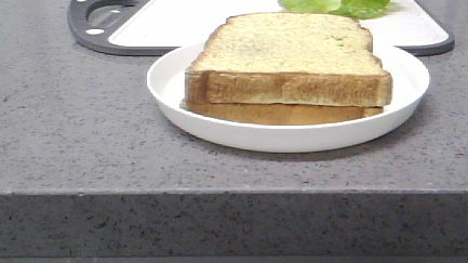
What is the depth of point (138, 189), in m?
0.260
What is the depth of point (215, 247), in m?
0.271
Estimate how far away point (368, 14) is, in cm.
53.8
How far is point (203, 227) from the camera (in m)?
0.267
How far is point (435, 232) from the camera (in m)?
0.268
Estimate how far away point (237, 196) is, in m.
0.260
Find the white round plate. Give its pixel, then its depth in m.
(170, 74), 0.378 m
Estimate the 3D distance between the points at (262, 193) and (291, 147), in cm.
3.1
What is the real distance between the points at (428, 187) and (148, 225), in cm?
14.0
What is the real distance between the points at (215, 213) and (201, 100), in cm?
6.8
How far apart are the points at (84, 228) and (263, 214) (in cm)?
9.0
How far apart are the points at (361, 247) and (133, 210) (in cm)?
11.6
